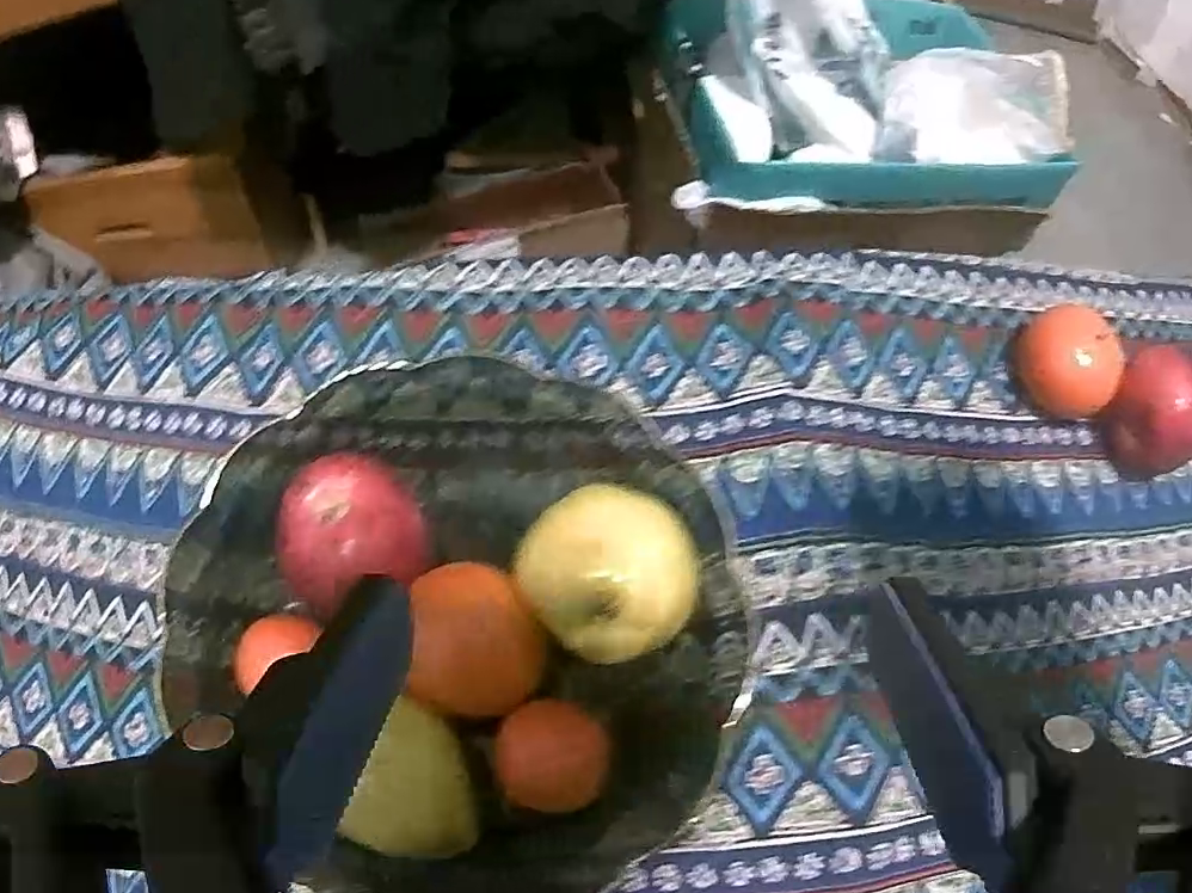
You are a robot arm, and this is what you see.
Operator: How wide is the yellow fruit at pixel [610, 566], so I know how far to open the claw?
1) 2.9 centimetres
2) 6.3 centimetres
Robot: 2)
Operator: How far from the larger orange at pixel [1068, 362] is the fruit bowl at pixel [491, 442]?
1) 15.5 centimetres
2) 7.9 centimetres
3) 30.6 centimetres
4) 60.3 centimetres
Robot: 3)
